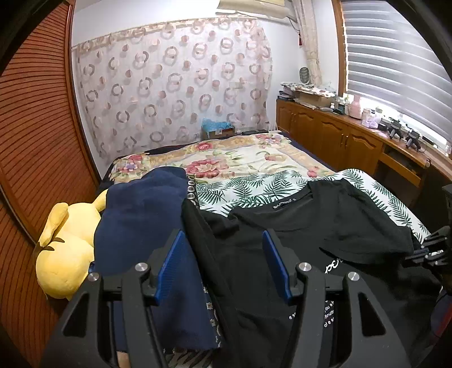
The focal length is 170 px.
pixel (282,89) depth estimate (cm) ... 195.9
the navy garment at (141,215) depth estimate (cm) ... 22.1
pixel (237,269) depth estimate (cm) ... 23.6
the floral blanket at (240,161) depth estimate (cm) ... 111.0
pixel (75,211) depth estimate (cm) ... 45.1
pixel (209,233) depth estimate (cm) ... 23.1
